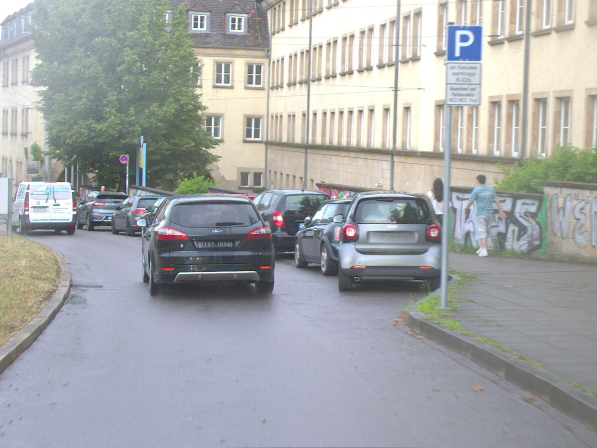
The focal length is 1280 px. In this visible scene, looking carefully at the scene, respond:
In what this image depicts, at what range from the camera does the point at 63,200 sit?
43946mm

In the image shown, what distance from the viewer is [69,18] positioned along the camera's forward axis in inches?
2751

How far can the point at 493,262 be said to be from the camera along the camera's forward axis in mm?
23886

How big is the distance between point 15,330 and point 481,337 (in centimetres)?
464

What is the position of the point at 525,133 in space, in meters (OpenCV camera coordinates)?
(7.36, -2.92, 41.23)

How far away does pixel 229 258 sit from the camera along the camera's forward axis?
17.4 m

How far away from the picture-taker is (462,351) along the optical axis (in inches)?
468

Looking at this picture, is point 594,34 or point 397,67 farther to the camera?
point 397,67

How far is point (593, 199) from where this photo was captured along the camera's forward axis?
24.7m

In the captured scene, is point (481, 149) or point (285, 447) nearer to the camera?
point (285, 447)

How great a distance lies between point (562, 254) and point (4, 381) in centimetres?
1734

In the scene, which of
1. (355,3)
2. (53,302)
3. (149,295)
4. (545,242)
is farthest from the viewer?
(355,3)

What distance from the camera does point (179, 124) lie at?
66.8 meters

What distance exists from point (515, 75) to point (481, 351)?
31153 millimetres

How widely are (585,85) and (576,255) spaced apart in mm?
11617

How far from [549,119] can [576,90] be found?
263cm

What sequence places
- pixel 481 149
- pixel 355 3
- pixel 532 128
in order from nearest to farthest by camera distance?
pixel 532 128 → pixel 481 149 → pixel 355 3

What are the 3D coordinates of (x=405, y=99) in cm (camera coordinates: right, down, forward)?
(471, -546, 5629)

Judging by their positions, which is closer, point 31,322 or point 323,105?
point 31,322

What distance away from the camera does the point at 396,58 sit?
57.4m

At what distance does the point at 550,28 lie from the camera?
125ft

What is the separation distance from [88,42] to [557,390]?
5706 centimetres

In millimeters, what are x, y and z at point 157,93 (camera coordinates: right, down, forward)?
(-7517, -6938, 68302)
